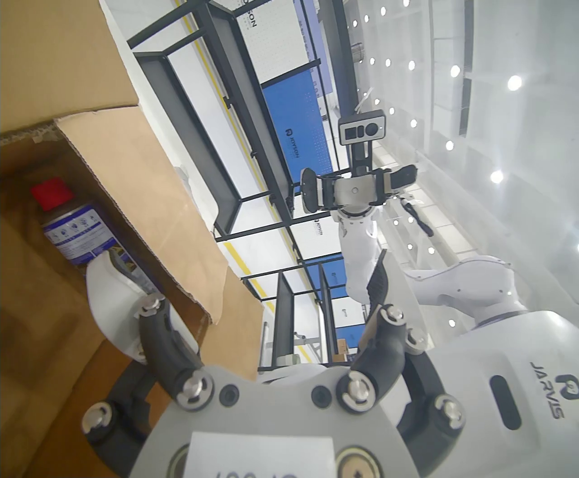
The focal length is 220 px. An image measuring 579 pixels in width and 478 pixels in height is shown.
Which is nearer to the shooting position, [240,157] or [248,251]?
[248,251]

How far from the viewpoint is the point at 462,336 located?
0.37 m

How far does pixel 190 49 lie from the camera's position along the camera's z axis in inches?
82.24

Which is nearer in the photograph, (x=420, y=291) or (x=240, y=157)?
(x=420, y=291)

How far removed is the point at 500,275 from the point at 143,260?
0.62 meters

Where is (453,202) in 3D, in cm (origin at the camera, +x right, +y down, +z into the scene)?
(394.1, -90.8, 466.1)

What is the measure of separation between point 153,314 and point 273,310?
2.47 m

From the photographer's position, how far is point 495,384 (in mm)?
282

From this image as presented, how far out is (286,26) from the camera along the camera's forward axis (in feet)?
6.79

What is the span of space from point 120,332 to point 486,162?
5.90 metres

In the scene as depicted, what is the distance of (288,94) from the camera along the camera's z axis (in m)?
2.49

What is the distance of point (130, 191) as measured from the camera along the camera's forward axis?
0.18 meters

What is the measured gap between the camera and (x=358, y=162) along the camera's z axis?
359 millimetres

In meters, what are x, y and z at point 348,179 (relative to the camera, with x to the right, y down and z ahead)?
(0.102, -0.089, 0.303)

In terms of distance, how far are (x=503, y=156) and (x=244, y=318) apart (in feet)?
18.27

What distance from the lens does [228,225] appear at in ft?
3.79

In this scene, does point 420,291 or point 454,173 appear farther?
point 454,173

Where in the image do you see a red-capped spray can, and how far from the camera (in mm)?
(73, 226), 222 mm
